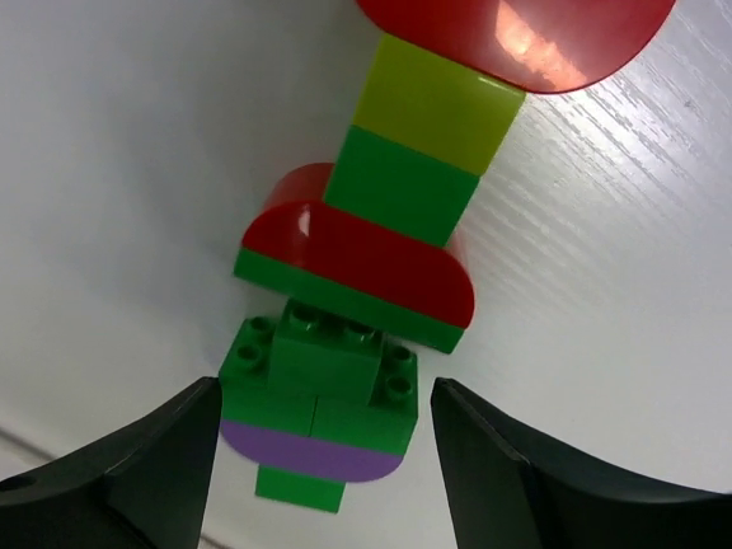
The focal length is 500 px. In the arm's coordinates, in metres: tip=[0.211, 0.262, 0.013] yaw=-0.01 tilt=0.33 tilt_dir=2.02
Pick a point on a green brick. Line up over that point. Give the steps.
Green brick: pixel (385, 183)
Going straight down, the gripper lands at: (325, 383)
Error right in the image: about 0.014 m
Error up in the image: about 0.061 m
Image right, in the arm's axes = (cos(yaw), sin(yaw)) = (cos(-0.01), sin(-0.01)) = (1.000, -0.010)
Image up, in the arm's axes = (-sin(yaw), cos(yaw)) = (0.010, 1.000)
Move = error right * image right + error up * image up = 0.014 * (1.000, -0.010) + 0.061 * (0.010, 1.000) = (0.015, 0.061) m
New position = tip + move = (0.211, 0.262) + (0.015, 0.061) = (0.226, 0.323) m
Distance to move = sqrt(0.015^2 + 0.061^2) = 0.063 m
Lined up to begin with (within 0.02 m)? 0.063 >= 0.02, so no
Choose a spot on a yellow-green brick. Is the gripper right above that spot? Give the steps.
Yellow-green brick: pixel (425, 102)
Going straight down, the gripper lands at: (325, 383)
Error right in the image: about 0.022 m
Error up in the image: about 0.079 m
Image right, in the arm's axes = (cos(yaw), sin(yaw)) = (cos(-0.01), sin(-0.01)) = (1.000, -0.010)
Image up, in the arm's axes = (-sin(yaw), cos(yaw)) = (0.010, 1.000)
Move = error right * image right + error up * image up = 0.022 * (1.000, -0.010) + 0.079 * (0.010, 1.000) = (0.023, 0.079) m
New position = tip + move = (0.211, 0.262) + (0.023, 0.079) = (0.234, 0.341) m
Distance to move = sqrt(0.023^2 + 0.079^2) = 0.082 m
Lined up (within 0.02 m)? 0.082 >= 0.02, so no
